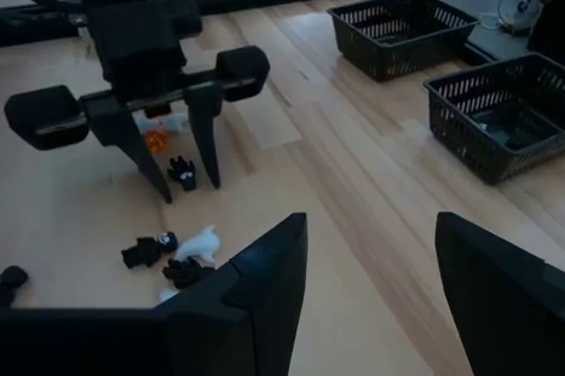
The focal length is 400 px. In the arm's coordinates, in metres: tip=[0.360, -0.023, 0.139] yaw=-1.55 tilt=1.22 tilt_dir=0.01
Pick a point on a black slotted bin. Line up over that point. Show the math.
Black slotted bin: pixel (517, 109)
Where the gripper would land: below the image
Gap right in the image ≈ 0.192 m
Gap up in the image ≈ 0.290 m
Image right, in the arm's axes = (cos(yaw), sin(yaw)) = (cos(-1.55), sin(-1.55)) = (0.021, -1.000)
Image up, in the arm's axes = (-sin(yaw), cos(yaw)) = (1.000, 0.021)
Move = gap right × image right + gap up × image up = 0.192 × (0.021, -1.000) + 0.290 × (1.000, 0.021) = (0.294, -0.186) m
Goal = tip + move = (0.360, -0.023) + (0.294, -0.186) = (0.654, -0.209) m
Length of the move = √(0.294² + (-0.186)²) = 0.348 m
Lined up before the move (within 0.02 m)? 0.348 ≥ 0.02, so no
